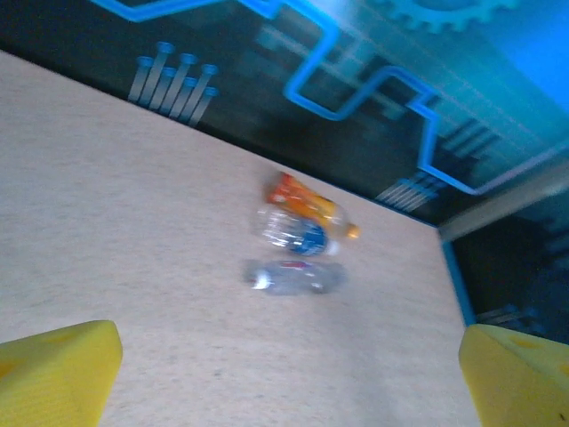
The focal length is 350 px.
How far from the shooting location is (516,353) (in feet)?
0.235

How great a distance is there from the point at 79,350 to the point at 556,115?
2.828ft

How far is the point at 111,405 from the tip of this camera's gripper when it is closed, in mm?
394

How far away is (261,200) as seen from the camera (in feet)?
2.183

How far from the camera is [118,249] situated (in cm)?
47.0

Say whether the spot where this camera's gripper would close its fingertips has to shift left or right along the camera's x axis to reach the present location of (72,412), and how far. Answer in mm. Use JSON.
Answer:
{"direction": "left", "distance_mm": 48}

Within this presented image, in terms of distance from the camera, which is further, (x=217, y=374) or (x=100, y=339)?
(x=217, y=374)

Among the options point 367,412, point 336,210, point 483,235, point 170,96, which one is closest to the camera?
point 367,412

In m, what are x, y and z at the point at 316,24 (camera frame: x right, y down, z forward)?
(0.049, -0.281, 0.513)

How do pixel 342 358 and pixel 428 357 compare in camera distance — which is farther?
pixel 428 357

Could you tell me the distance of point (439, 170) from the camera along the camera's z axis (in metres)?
0.809

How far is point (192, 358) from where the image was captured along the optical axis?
45.6 centimetres

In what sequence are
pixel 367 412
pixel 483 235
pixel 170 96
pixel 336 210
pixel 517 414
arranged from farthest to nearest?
pixel 483 235 > pixel 336 210 > pixel 170 96 > pixel 367 412 > pixel 517 414

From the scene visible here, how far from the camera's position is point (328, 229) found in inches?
27.33

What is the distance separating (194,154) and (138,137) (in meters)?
0.098

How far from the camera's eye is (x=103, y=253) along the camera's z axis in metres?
0.456

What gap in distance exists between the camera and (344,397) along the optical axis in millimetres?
557

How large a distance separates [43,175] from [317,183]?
517mm

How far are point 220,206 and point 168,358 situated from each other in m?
0.259

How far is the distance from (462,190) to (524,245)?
194mm

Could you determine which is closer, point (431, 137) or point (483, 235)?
point (431, 137)

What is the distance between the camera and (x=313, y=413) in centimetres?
51.4

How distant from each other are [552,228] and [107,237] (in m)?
0.929

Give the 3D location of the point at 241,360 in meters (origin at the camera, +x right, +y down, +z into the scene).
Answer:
(-0.061, 0.210, 0.492)

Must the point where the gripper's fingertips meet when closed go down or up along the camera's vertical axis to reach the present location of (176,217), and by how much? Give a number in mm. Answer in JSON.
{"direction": "up", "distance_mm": 27}

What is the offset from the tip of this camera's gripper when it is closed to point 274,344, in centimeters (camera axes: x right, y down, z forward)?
(-1.7, 16.9, 44.1)

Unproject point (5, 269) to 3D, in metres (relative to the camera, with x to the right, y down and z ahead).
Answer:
(-0.317, 0.064, 0.389)
